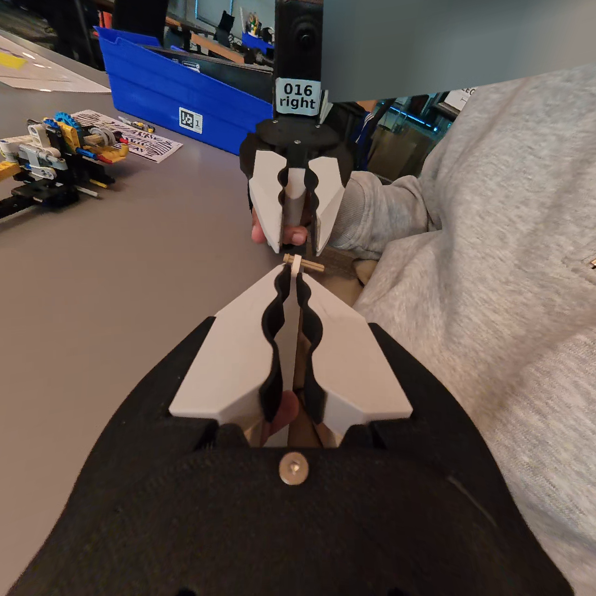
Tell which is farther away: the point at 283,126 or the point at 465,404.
point at 283,126
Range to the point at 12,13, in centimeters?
315.4
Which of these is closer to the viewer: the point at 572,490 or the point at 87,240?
point at 572,490
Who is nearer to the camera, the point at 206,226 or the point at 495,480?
point at 495,480
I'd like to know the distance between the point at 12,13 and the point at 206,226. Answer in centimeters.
571.1
